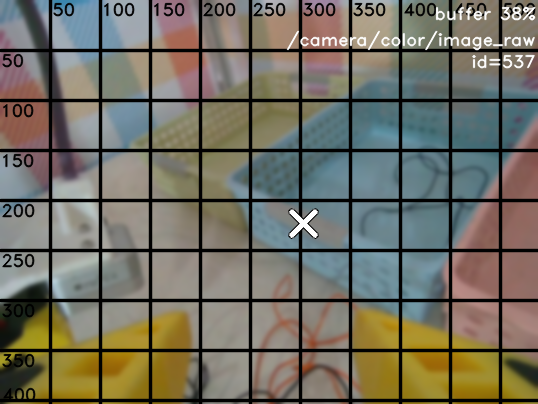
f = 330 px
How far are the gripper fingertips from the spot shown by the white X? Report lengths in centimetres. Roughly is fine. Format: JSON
{"answer_cm": 17}
